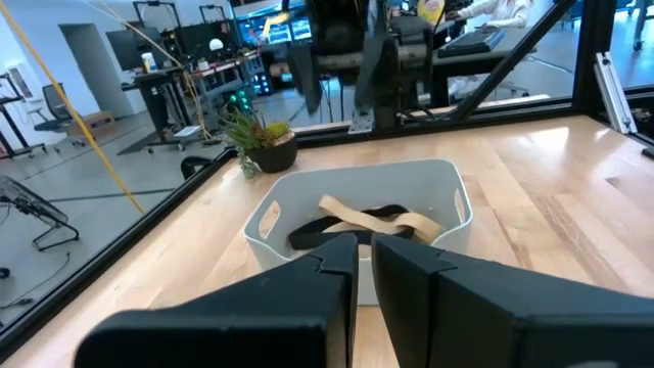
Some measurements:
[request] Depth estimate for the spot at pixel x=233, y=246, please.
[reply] About 43 centimetres
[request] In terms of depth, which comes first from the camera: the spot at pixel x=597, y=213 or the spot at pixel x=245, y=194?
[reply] The spot at pixel x=597, y=213
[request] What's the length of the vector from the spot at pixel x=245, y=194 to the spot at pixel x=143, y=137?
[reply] About 496 centimetres
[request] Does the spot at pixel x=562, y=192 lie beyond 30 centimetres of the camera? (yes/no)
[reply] Yes
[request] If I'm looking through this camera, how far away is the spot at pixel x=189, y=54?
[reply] About 420 centimetres
